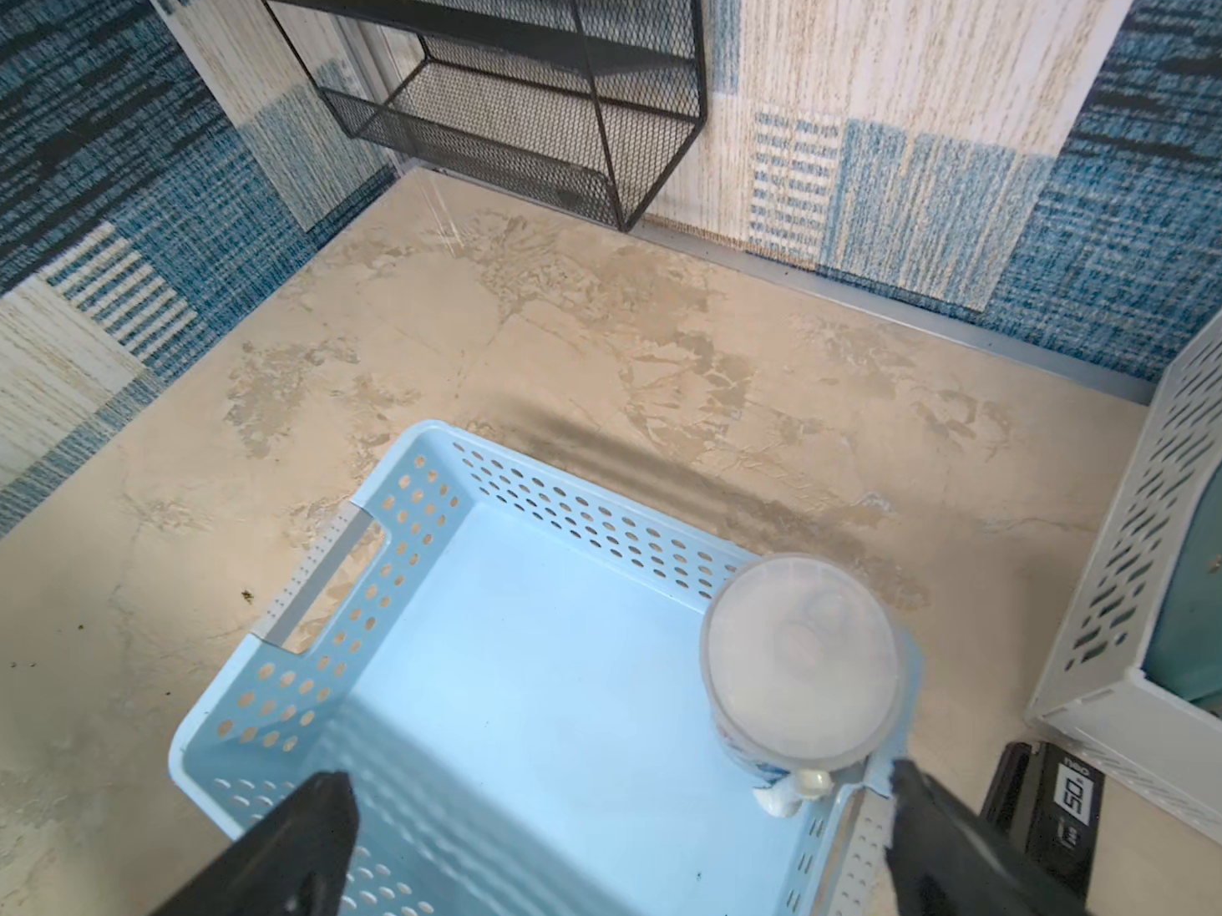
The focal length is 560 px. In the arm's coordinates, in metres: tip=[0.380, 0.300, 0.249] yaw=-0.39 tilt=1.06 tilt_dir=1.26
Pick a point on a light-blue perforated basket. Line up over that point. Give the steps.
Light-blue perforated basket: at (575, 857)
Spot straight below the gripper: (685, 868)
Error right in the picture ≈ -0.057 m
Error up in the picture ≈ 0.005 m
Picture right, in the arm's axes = (cos(yaw), sin(yaw)) = (cos(-0.39), sin(-0.39)) = (0.925, -0.380)
Picture up, in the arm's axes = (-sin(yaw), cos(yaw)) = (0.380, 0.925)
Move = error right · picture right + error up · picture up = -0.057 · (0.925, -0.380) + 0.005 · (0.380, 0.925) = (-0.051, 0.026) m
Goal = tip + move = (0.380, 0.300) + (-0.051, 0.026) = (0.329, 0.326) m
Length of the move = √((-0.051)² + 0.026²) = 0.057 m
Already lined up (within 0.02 m)? 0.057 ≥ 0.02, so no
